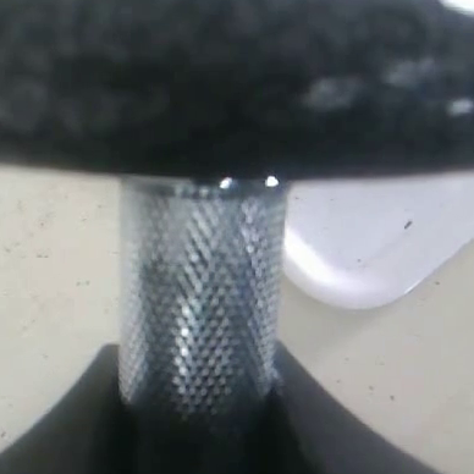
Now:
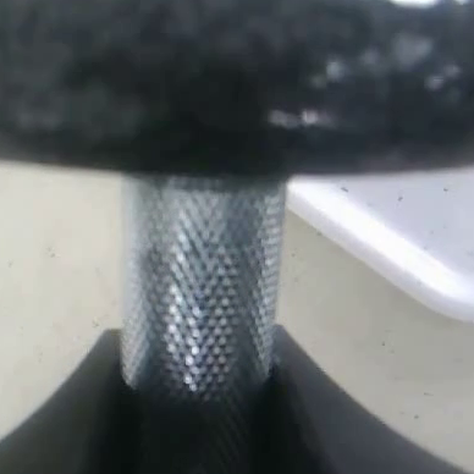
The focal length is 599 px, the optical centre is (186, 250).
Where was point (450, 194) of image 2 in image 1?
[335, 202]
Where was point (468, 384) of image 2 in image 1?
[315, 353]
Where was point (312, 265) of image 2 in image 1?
hidden
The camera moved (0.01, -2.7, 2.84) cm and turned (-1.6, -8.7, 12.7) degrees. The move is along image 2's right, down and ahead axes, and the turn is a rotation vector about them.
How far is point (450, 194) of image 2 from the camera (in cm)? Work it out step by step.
Match in image 1: (335, 202)
Lens distortion: small
With the camera's turn undone = (335, 202) rotated by (1.6, 8.7, -12.7) degrees = (419, 139)
Shift in y = 139 - 194 = -55 px
Pixels from centre = 139 - 250 = -111 px
Depth = (focal length * move down - pixels from centre * move ahead) / shift = (599 * (-2.7) - (-111) * 2.84) / (-55) = (-1617.3 - (-315.24)) / (-55) = -1302.06 / (-55) = 23.7 cm
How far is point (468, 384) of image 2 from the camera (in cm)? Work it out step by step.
Match in image 1: (315, 353)
Lens distortion: small
With the camera's turn undone = (315, 353) rotated by (1.6, 8.7, -12.7) degrees = (432, 298)
Shift in y = 298 - 384 = -86 px
Pixels from centre = 298 - 250 = 48 px
Depth = (focal length * move down - pixels from centre * move ahead) / shift = (599 * (-2.7) - 48 * 2.84) / (-86) = (-1617.3 - 136.32) / (-86) = -1753.62 / (-86) = 20.4 cm
